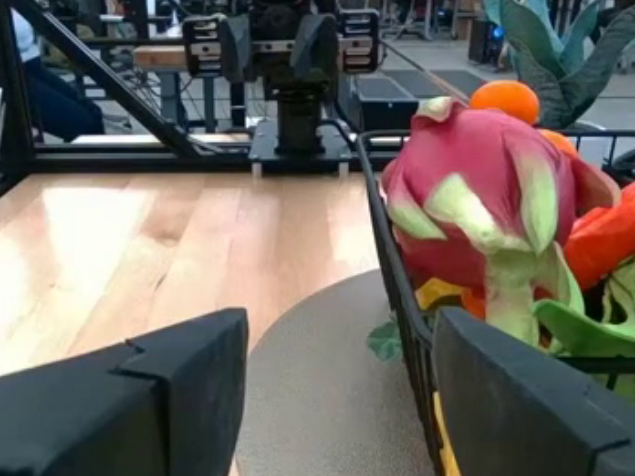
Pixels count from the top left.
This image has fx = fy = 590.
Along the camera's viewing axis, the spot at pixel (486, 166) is 254 millimetres out.
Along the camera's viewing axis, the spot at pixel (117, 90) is 695 millimetres out.
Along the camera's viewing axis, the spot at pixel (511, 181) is 247 millimetres out.
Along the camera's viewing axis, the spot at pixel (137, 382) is 62 millimetres out.
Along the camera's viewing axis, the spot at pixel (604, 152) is 685 millimetres out.
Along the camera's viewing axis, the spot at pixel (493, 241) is 233 millimetres out.
